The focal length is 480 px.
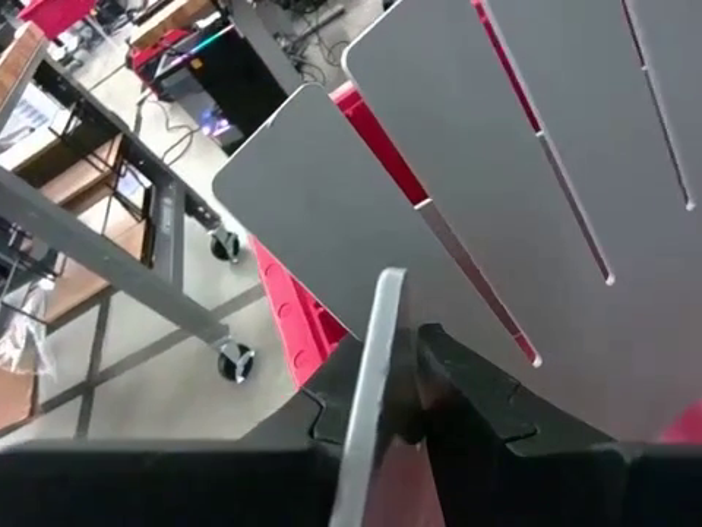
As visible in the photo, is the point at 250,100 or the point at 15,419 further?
the point at 250,100

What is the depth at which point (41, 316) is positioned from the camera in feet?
5.231

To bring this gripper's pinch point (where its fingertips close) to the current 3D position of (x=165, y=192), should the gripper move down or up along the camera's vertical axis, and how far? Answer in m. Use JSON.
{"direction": "up", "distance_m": 0.278}

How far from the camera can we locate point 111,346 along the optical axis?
2.131 m

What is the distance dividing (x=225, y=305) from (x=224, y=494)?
76.35 inches

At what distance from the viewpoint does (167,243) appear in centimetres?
153.8

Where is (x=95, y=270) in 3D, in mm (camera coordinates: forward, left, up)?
(1241, 669, -17)

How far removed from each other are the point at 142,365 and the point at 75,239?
93.5cm

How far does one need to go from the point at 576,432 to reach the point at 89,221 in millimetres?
1638

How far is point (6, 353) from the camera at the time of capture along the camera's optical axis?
159.4cm

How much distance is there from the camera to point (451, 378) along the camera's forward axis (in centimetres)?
7.7

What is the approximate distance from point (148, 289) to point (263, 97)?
125.7 cm

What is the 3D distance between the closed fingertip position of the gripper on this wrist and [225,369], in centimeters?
157.3

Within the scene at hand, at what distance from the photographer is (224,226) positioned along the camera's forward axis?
216.9 centimetres

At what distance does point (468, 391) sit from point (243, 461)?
4.6cm

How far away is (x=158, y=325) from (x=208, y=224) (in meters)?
0.503

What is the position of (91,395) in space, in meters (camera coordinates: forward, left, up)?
(2.006, 1.105, -0.564)

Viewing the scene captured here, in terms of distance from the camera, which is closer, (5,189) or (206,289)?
(5,189)

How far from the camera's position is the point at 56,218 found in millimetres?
1114

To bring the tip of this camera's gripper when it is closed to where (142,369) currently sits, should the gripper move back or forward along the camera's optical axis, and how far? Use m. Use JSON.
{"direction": "forward", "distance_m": 1.824}

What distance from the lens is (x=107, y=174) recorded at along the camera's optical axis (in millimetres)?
1472

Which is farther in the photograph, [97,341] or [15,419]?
[97,341]

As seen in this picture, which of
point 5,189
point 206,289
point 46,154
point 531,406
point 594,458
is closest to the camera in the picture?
point 594,458

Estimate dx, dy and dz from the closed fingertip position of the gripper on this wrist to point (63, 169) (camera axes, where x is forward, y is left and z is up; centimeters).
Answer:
(138.9, 92.1, 31.9)

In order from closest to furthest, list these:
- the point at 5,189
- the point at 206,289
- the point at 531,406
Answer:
the point at 531,406 → the point at 5,189 → the point at 206,289

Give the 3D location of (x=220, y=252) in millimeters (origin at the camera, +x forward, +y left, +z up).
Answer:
(2041, 562, 47)

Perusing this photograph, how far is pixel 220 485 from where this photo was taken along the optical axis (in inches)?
1.35
